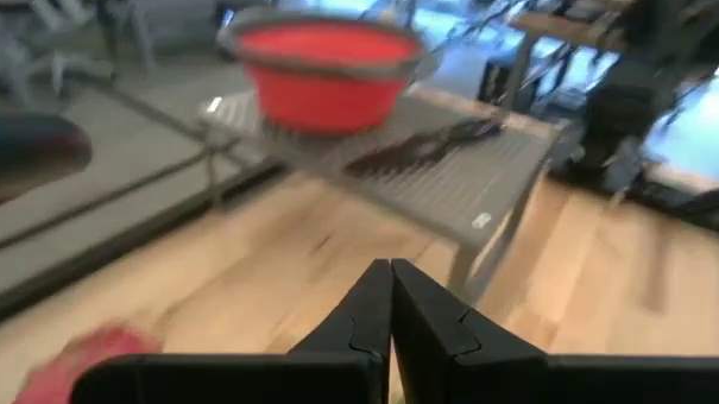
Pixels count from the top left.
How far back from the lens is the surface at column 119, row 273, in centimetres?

39.1

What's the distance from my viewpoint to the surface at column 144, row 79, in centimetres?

300.3

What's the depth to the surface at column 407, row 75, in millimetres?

298

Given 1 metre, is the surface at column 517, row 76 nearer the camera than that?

Nope.

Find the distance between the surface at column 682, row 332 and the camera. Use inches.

14.9

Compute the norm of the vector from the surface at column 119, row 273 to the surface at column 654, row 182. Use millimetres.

712

